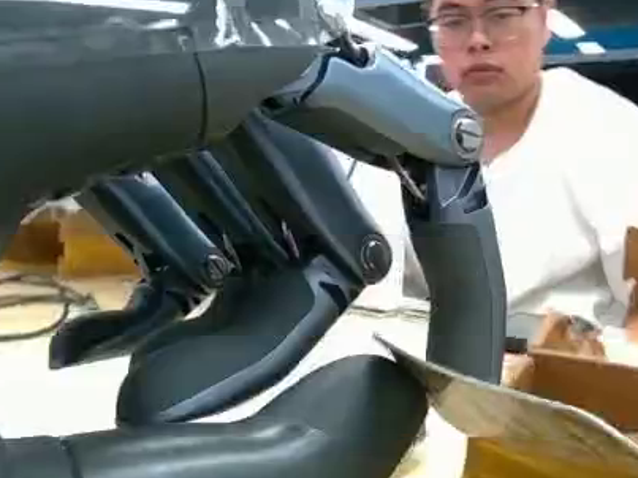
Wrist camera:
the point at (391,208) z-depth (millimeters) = 778
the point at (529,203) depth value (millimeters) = 959
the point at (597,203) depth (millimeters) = 907
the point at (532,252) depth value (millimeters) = 959
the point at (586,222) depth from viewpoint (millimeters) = 922
